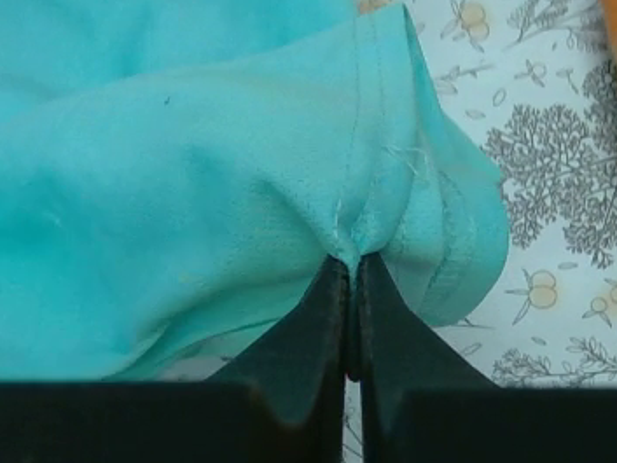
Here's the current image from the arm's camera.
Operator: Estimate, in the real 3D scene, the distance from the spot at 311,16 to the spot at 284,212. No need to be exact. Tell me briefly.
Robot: A string stretched from the spot at 311,16 to the spot at 284,212 would measure 5 inches.
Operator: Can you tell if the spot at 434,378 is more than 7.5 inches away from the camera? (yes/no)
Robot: no
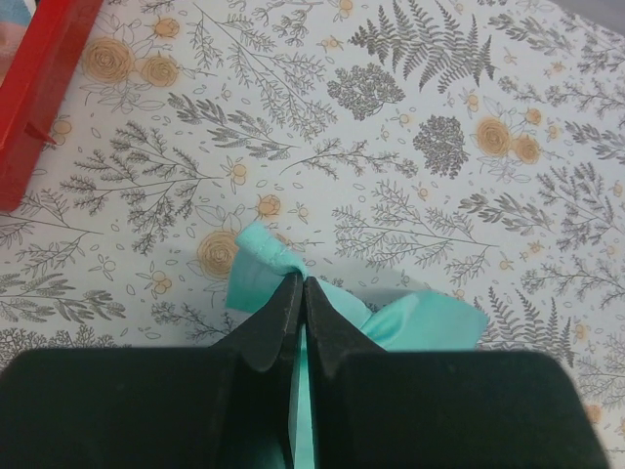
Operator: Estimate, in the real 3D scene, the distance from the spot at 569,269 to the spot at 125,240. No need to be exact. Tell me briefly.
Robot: A string stretched from the spot at 569,269 to the spot at 125,240 would measure 16 inches.
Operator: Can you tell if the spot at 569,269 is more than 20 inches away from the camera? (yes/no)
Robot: no
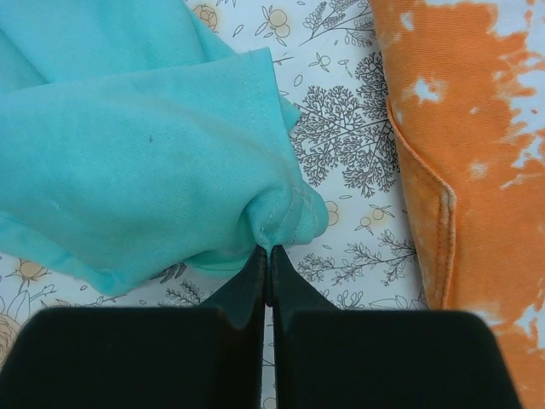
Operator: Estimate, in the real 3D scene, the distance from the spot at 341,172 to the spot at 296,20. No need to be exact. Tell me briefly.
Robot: A string stretched from the spot at 341,172 to the spot at 296,20 would measure 4 inches.
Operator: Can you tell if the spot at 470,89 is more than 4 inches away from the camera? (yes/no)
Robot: yes
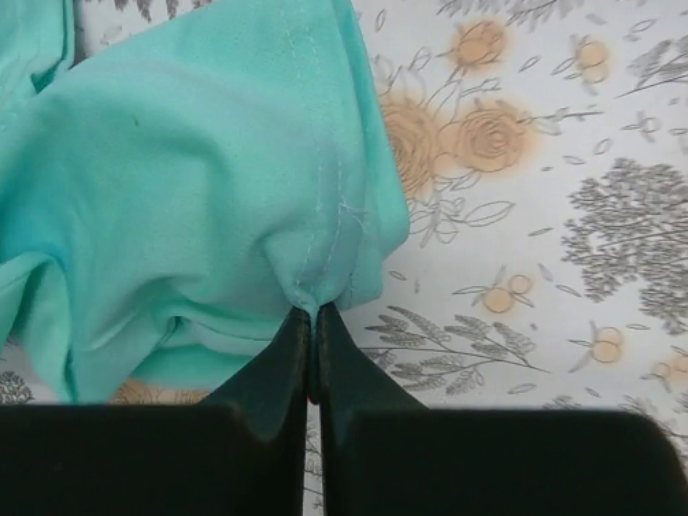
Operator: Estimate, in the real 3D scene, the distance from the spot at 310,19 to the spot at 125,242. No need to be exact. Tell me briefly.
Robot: A string stretched from the spot at 310,19 to the spot at 125,242 would measure 3 inches.
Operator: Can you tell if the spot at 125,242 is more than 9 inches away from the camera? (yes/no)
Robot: no
